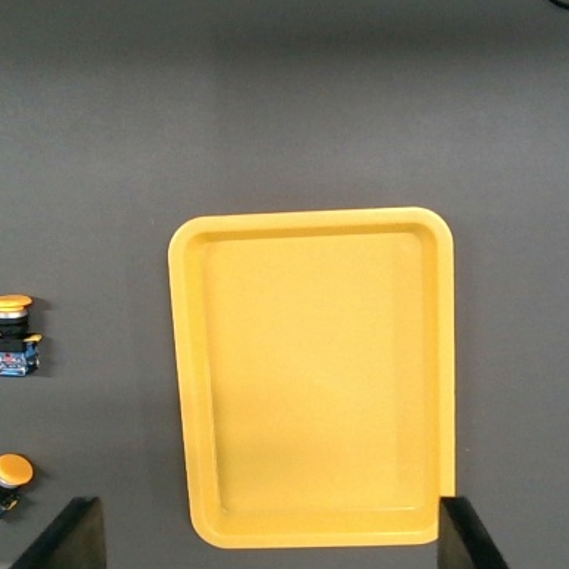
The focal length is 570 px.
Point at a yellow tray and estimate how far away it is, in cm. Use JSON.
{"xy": [311, 378], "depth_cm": 57.8}
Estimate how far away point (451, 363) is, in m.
0.544
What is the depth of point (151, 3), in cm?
53.3
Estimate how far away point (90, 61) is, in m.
0.544
